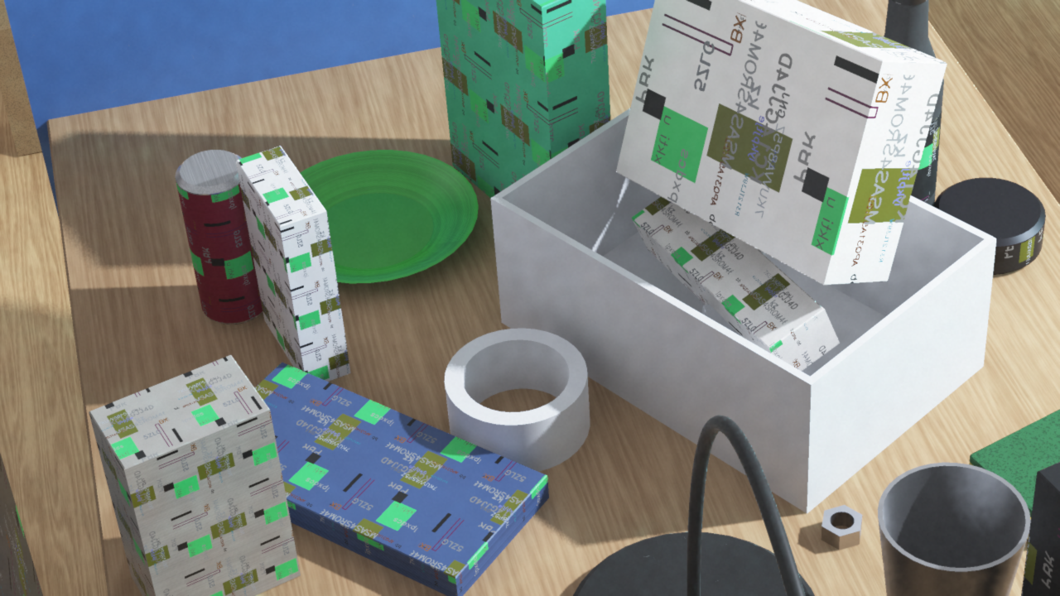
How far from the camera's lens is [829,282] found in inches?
58.22

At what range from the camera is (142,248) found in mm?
1766

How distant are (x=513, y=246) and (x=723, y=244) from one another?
6.03 inches

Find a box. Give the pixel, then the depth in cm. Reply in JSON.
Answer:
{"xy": [294, 264], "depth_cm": 155.1}

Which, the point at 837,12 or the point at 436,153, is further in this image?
the point at 837,12

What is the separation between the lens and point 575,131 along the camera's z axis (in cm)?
166.5

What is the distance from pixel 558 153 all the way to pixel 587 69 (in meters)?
0.07

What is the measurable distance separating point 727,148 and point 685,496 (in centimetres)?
24.6

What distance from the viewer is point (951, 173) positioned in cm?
177.9

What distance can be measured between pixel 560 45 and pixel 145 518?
47.6 centimetres

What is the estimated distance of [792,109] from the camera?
149.2 cm

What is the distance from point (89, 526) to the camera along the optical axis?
244.4cm

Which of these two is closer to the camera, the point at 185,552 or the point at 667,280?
the point at 185,552

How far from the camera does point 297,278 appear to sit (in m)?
1.56

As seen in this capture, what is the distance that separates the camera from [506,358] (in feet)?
5.23

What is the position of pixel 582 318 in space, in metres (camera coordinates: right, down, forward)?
(0.038, 0.015, 1.584)

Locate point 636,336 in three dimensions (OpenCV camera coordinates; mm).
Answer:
(75, 27, 1545)

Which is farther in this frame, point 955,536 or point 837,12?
point 837,12
